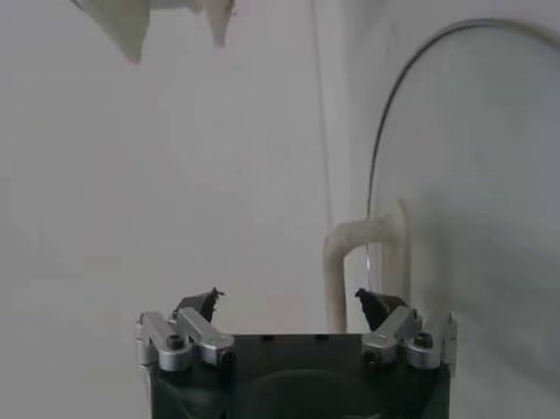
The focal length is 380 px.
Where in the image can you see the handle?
(335,273)

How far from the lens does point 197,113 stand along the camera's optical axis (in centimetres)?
57.5

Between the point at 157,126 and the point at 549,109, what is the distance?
0.525 m

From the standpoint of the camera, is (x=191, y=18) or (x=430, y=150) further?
(x=191, y=18)

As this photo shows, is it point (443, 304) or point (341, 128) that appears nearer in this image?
point (443, 304)

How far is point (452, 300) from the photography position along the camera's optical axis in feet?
0.720

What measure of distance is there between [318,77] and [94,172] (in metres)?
0.367

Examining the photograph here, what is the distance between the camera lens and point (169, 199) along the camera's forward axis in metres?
0.574

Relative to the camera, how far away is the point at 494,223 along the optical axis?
0.575 ft

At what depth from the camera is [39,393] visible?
1.851 ft

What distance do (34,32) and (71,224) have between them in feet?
0.967

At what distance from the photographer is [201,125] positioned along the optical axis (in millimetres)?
577

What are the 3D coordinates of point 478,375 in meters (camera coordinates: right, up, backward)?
(0.103, -0.086, -0.197)

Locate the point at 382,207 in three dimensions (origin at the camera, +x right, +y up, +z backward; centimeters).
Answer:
(8.7, 0.1, -32.2)

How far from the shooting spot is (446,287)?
0.224 metres

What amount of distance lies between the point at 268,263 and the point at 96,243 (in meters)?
0.268

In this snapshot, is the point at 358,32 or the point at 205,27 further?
the point at 205,27

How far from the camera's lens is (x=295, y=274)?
23.67 inches
